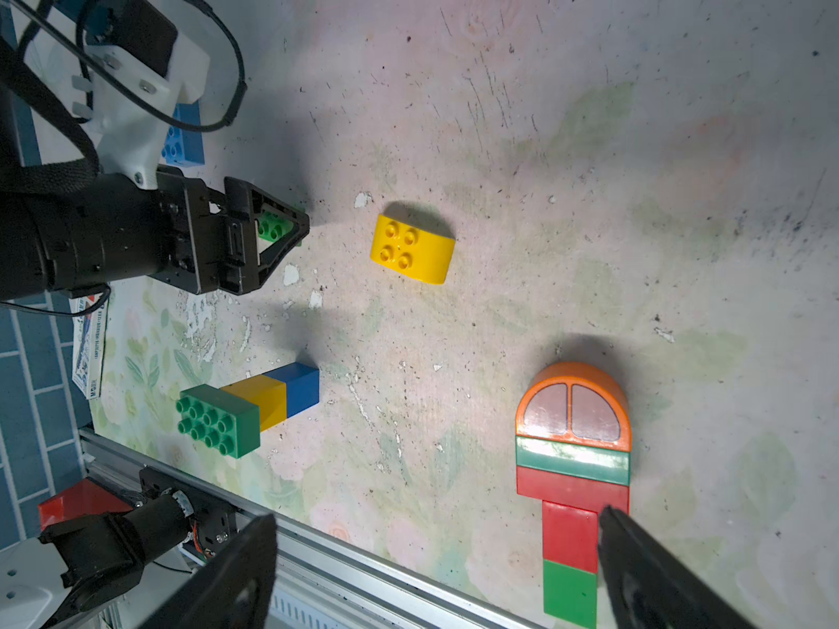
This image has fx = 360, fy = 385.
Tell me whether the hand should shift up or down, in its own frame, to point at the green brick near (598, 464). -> Down.
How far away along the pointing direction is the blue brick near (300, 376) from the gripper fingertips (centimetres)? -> 20.0 cm forward.
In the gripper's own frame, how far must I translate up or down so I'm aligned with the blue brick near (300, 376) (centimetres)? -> 9.1 cm down.
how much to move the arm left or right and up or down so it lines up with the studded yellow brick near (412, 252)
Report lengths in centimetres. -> 1.3 cm left and 2.0 cm up.
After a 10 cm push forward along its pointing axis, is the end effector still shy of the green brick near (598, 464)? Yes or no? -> no
